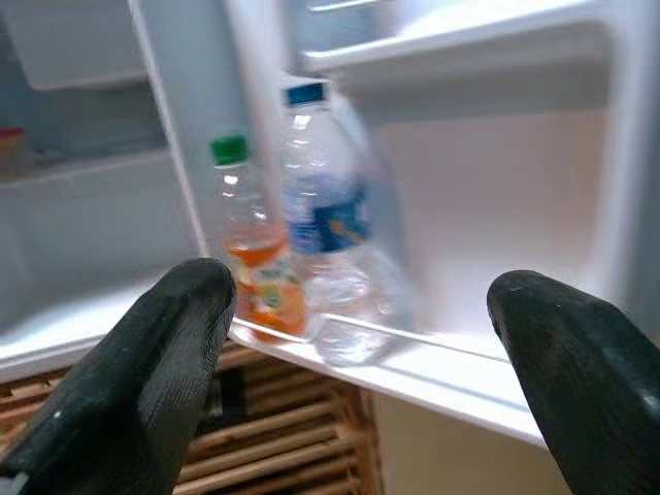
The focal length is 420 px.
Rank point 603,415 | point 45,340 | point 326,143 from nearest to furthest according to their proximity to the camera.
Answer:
1. point 603,415
2. point 326,143
3. point 45,340

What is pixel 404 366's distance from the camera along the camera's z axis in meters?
0.305

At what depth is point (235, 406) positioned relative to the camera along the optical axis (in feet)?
1.959

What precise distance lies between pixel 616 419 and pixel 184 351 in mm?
68

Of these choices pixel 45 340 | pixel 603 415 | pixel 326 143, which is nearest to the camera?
pixel 603 415

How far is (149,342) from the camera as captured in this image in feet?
0.212

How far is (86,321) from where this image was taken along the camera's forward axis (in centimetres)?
56.5

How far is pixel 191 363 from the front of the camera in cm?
7.5

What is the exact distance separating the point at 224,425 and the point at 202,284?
1.885 ft

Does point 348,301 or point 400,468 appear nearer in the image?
point 348,301

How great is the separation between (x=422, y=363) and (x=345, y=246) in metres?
0.100

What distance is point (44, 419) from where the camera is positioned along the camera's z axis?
0.184ft

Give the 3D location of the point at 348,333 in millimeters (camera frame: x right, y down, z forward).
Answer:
(11, 66, 319)

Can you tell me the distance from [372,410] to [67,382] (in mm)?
519

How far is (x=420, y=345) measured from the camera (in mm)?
311

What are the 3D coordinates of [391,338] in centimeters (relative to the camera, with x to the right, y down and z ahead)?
(4.4, 7.0, 32.0)

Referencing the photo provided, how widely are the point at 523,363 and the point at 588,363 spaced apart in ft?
0.068

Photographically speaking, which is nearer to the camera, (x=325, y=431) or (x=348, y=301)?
(x=348, y=301)

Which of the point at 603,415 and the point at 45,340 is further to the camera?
the point at 45,340

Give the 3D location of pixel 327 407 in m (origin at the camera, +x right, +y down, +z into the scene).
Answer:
(-0.008, 0.228, 0.593)

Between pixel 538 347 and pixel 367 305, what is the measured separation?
0.238 m

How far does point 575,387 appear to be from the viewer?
0.070 m

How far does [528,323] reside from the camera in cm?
8.3
